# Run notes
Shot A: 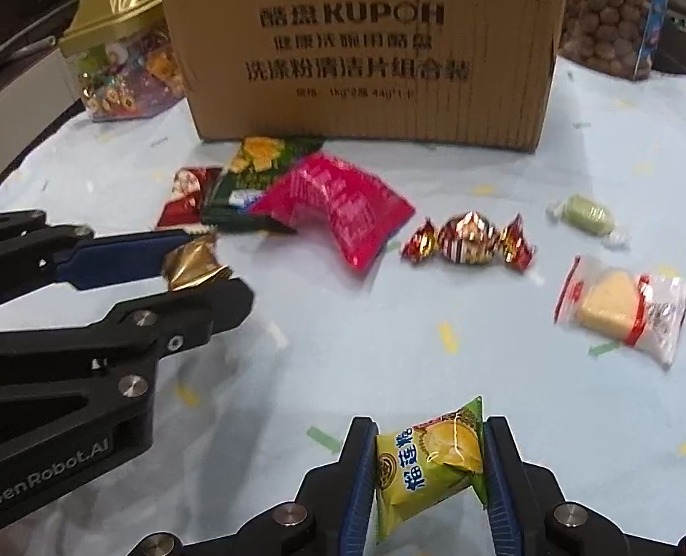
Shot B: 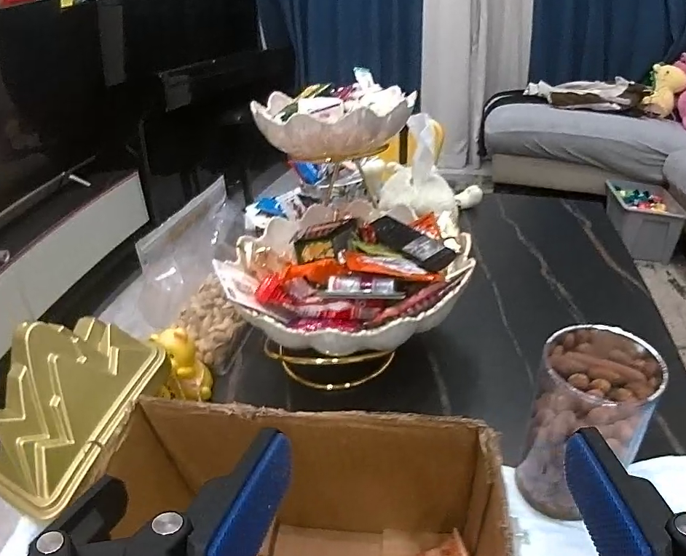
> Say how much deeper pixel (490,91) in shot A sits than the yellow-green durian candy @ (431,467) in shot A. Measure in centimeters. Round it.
14 centimetres.
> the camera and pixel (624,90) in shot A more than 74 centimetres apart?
No.
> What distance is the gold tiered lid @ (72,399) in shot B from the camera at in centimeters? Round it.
31 centimetres.
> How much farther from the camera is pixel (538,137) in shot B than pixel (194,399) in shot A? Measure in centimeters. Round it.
139 centimetres.
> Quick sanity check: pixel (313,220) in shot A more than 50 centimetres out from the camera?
No.
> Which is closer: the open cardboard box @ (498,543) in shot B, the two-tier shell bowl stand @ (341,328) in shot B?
The open cardboard box.
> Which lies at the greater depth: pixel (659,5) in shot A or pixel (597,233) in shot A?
Pixel (659,5) in shot A.
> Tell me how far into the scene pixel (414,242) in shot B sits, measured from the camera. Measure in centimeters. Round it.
50 centimetres.
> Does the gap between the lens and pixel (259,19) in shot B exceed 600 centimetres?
No.
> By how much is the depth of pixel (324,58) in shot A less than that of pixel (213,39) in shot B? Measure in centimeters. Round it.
186 centimetres.
